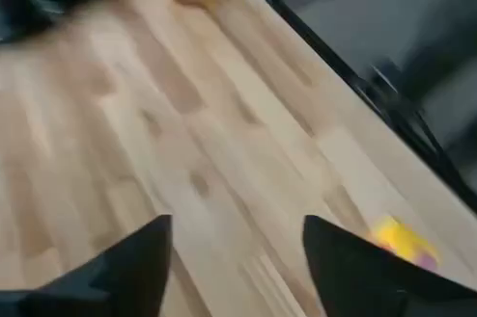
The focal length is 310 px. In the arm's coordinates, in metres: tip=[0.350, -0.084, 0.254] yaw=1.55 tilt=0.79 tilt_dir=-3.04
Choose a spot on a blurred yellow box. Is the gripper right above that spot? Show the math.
Blurred yellow box: at (402, 238)
Spot straight below the gripper: (253, 292)
Offset right in the image ≈ 0.115 m
Offset up in the image ≈ 0.027 m
Image right, in the arm's axes = (cos(yaw), sin(yaw)) = (cos(1.55), sin(1.55)) = (0.021, 1.000)
Image up, in the arm's axes = (-sin(yaw), cos(yaw)) = (-1.000, 0.021)
Move = offset right × image right + offset up × image up = 0.115 × (0.021, 1.000) + 0.027 × (-1.000, 0.021) = (-0.025, 0.116) m
Goal = tip + move = (0.350, -0.084) + (-0.025, 0.116) = (0.325, 0.032) m
Length of the move = √((-0.025)² + 0.116²) = 0.119 m
Lined up (within 0.02 m)? 0.119 ≥ 0.02, so no
